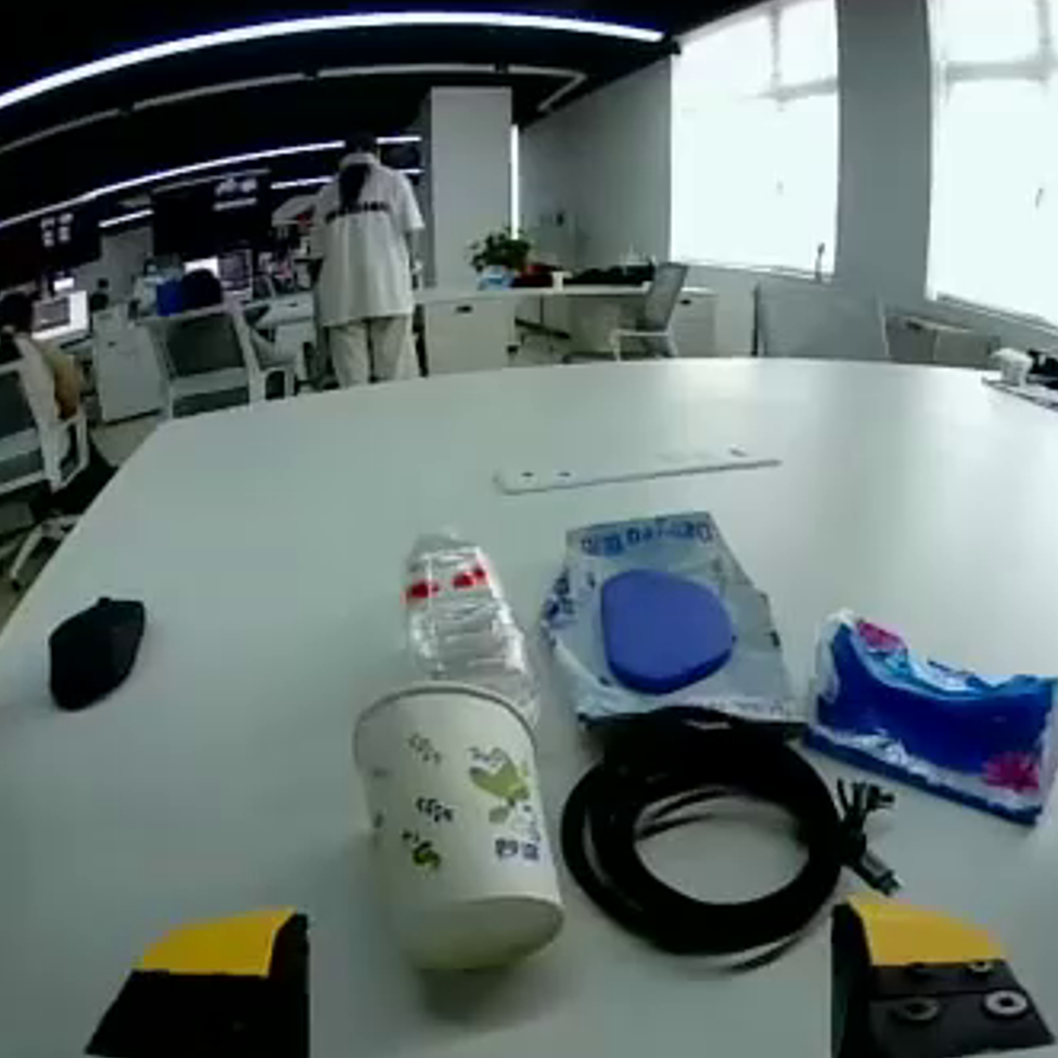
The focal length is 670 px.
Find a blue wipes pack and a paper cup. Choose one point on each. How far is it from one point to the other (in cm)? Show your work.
Blue wipes pack: pixel (906, 717), depth ≈ 30.2 cm
Paper cup: pixel (442, 752), depth ≈ 21.1 cm
Difference in the image plane ≈ 20.7 cm
Depth difference = 30.2 - 21.1 = 9.1 cm
Straight-line distance = sqrt(difference in the image plane^2 + depth difference^2) = sqrt(20.7^2 + 9.1^2) = 22.6 cm
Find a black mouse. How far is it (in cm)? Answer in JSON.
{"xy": [94, 647], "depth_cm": 32.8}
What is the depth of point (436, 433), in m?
0.77
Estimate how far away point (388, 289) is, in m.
2.47
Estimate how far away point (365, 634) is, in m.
0.39
